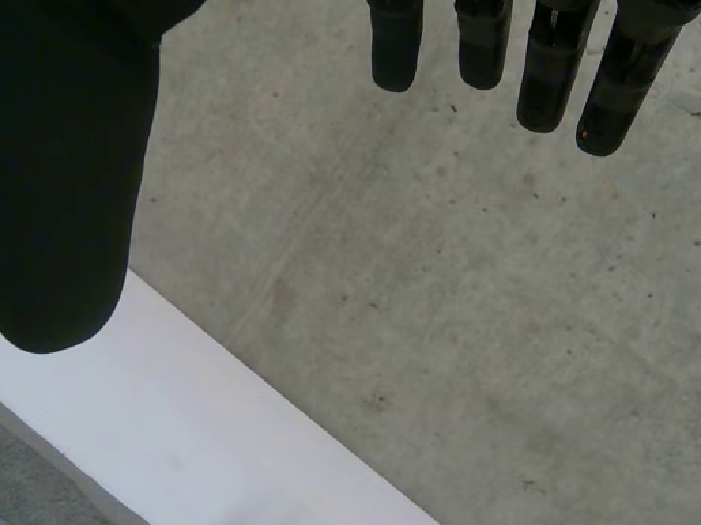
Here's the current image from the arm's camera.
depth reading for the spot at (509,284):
25 inches
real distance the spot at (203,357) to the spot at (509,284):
15 inches
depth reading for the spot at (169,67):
31 inches
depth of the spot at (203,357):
26 inches
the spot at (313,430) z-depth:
26 inches
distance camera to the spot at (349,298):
27 inches
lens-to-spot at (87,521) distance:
14 inches
